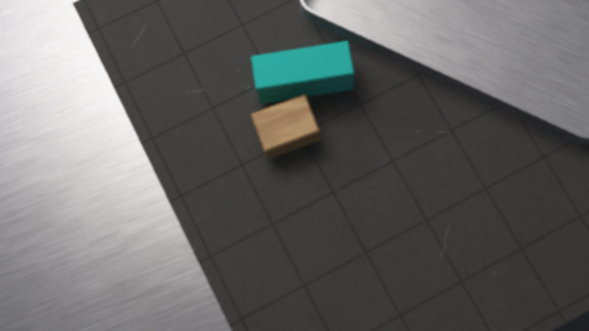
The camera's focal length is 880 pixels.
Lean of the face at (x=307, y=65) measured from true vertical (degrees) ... 90
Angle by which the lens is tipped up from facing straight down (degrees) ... 14
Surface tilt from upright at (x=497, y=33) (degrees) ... 90
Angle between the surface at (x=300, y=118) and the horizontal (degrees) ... 0
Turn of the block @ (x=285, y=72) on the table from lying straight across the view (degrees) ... 9
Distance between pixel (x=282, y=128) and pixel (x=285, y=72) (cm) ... 4
